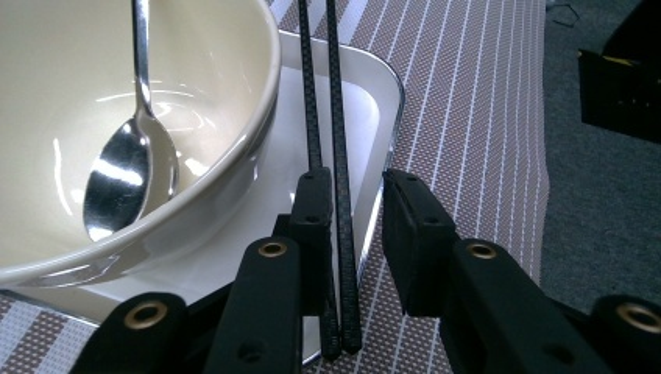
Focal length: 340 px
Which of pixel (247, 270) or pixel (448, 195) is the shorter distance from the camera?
Pixel (247, 270).
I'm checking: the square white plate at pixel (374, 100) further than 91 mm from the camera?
Yes.
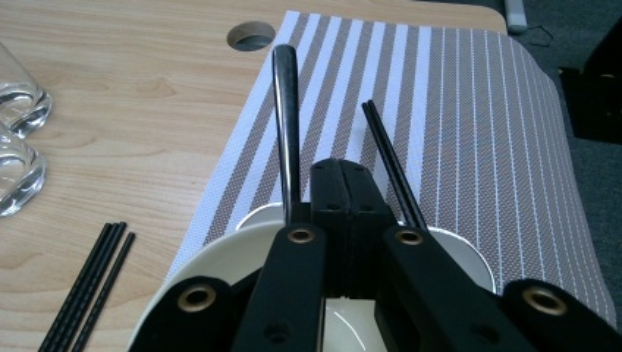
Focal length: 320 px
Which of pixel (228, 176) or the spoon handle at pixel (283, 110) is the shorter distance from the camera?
The spoon handle at pixel (283, 110).
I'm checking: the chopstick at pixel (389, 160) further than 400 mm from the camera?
No.
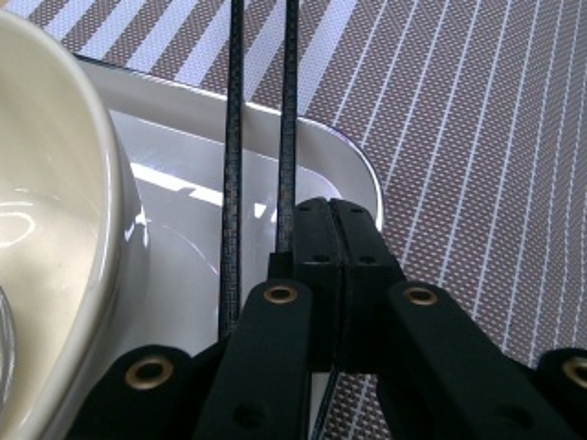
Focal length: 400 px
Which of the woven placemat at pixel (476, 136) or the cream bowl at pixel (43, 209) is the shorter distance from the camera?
The cream bowl.
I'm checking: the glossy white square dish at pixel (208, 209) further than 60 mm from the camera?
Yes.
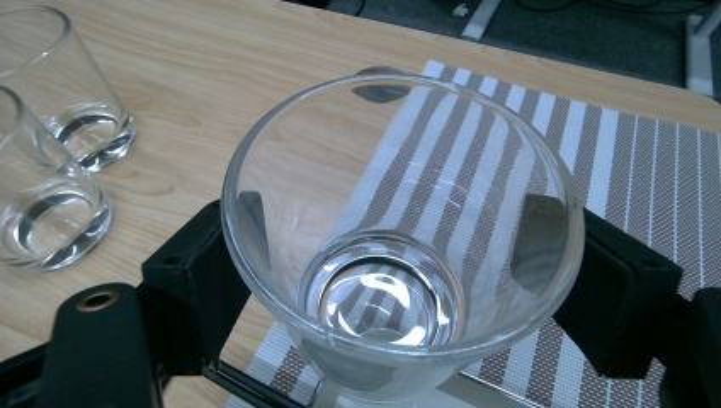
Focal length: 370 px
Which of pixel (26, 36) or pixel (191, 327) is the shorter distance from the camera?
Pixel (191, 327).
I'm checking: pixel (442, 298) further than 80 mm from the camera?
Yes.
